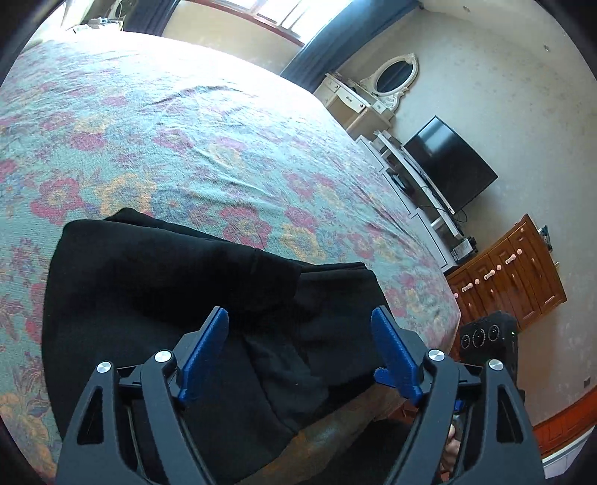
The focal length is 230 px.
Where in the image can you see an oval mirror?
[396, 76]

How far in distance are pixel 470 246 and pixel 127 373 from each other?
6.036 feet

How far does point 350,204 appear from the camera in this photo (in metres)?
0.551

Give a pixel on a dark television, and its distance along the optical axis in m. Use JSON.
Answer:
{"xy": [449, 163], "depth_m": 1.463}

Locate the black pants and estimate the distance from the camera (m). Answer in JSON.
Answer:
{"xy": [168, 282], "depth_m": 0.148}

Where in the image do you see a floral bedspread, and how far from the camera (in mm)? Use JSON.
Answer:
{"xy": [209, 141], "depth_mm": 359}

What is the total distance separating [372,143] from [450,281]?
1457 mm

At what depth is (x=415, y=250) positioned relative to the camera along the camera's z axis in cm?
67.6

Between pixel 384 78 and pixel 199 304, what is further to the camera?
pixel 384 78

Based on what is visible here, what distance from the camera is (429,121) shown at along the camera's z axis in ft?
5.320

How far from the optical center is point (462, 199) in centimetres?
136.9

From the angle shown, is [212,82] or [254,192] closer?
[254,192]

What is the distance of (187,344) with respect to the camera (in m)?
0.079

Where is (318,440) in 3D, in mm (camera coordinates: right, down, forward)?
(21, 205, 179)

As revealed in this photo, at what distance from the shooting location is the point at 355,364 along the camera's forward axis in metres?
0.233

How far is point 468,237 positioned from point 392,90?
6.260 ft

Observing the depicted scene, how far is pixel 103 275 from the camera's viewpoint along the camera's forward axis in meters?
0.124

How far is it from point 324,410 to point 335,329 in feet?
0.310

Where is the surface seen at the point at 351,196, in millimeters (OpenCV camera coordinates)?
(140, -138, 585)

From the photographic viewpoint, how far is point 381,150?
198.5cm

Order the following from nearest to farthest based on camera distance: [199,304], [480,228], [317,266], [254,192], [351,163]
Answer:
[199,304] → [317,266] → [254,192] → [351,163] → [480,228]
